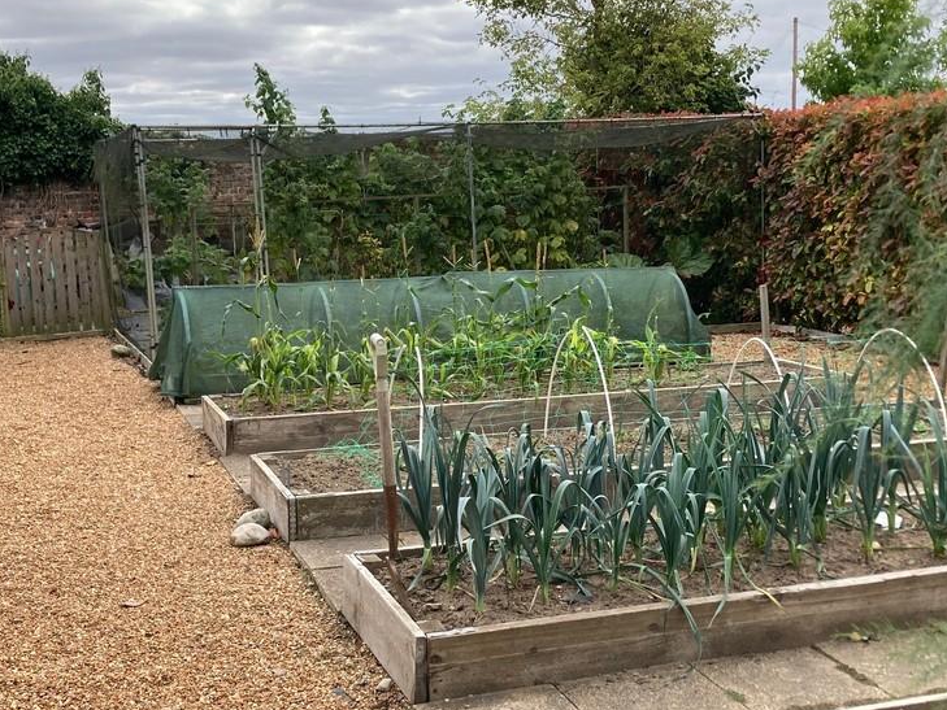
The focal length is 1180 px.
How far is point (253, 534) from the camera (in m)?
4.773
